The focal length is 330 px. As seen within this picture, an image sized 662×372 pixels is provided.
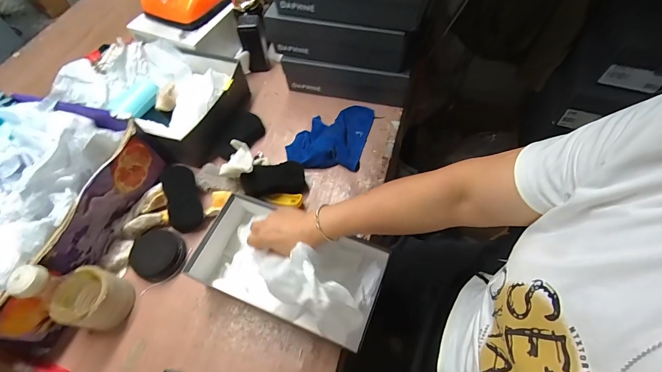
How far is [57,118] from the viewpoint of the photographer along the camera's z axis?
0.61 meters

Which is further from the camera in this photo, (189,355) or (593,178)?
(189,355)

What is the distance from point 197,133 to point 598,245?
662 mm

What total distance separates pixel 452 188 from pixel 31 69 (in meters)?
1.21

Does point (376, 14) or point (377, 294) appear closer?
point (377, 294)

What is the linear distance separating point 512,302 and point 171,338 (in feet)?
1.70

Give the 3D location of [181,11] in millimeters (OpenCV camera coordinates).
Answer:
(-343, -400, 747)

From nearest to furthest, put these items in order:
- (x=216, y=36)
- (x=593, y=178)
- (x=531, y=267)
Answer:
(x=593, y=178) → (x=531, y=267) → (x=216, y=36)

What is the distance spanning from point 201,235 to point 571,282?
591 millimetres

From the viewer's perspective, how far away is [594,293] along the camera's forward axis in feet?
0.73

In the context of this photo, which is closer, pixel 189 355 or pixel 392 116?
pixel 189 355

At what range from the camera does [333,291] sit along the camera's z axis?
451 millimetres

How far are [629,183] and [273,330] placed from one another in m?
0.50

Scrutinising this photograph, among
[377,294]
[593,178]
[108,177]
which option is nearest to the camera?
[593,178]

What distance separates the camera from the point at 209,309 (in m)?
0.56

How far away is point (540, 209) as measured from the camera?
30.5cm

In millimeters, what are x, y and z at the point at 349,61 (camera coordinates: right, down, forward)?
(39, -268, 700)

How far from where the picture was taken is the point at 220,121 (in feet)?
2.25

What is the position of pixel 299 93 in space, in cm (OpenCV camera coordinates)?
(-7.9, -23.0, 80.7)

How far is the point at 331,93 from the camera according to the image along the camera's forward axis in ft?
2.60

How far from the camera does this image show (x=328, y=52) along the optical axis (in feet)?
2.29

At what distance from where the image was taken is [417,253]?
563 millimetres

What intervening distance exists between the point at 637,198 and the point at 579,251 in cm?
5.1
